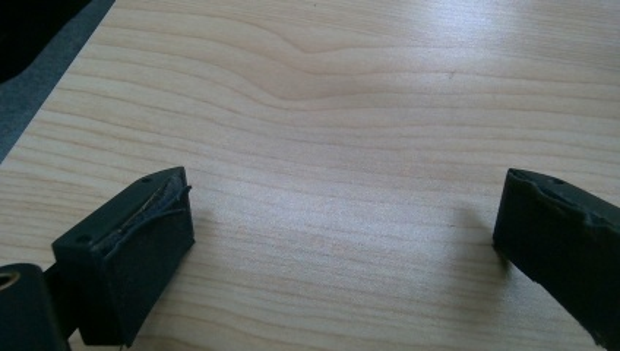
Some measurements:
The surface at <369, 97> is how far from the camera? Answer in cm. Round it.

~12 cm

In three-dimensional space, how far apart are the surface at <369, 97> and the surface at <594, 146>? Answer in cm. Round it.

~8 cm

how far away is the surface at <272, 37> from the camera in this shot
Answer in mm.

~131 mm

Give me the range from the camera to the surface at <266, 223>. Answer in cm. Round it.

~10 cm

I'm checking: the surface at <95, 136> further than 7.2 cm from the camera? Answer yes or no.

Yes

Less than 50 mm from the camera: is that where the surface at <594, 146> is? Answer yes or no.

No

